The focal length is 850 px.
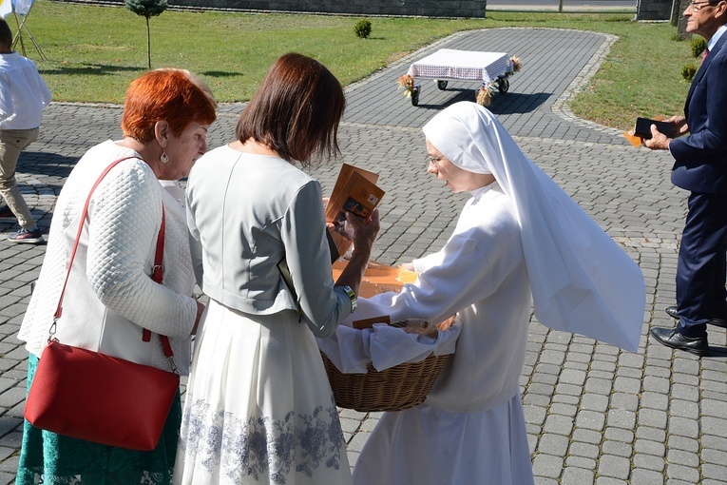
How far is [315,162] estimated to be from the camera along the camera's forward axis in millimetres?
2889

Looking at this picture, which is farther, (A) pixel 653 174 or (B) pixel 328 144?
(A) pixel 653 174

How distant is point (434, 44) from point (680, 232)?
13921 millimetres

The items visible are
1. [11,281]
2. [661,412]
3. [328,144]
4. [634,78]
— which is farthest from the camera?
[634,78]

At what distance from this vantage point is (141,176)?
9.33ft

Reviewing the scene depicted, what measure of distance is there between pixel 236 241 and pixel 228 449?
2.23ft

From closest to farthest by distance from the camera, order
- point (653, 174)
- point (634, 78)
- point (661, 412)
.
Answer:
point (661, 412), point (653, 174), point (634, 78)

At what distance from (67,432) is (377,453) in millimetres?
1244

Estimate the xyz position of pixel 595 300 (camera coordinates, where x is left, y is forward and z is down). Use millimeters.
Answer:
(-836, 3066, 211)

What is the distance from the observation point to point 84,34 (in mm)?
23000

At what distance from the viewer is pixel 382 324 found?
297 cm

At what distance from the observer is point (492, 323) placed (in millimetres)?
3086

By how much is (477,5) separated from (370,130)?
52.0 feet

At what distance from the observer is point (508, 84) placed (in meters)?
16.2

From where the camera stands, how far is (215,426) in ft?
9.08

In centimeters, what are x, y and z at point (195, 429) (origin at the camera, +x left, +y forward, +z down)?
(56, 284, 62)

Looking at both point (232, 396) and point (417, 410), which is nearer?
point (232, 396)

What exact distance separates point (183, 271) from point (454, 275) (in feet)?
3.19

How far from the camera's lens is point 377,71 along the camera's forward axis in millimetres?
17938

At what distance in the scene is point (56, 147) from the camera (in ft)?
37.2

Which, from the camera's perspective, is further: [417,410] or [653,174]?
[653,174]

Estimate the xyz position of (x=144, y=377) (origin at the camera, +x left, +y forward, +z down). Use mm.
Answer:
(747, 2904, 459)

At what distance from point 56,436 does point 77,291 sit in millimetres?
533
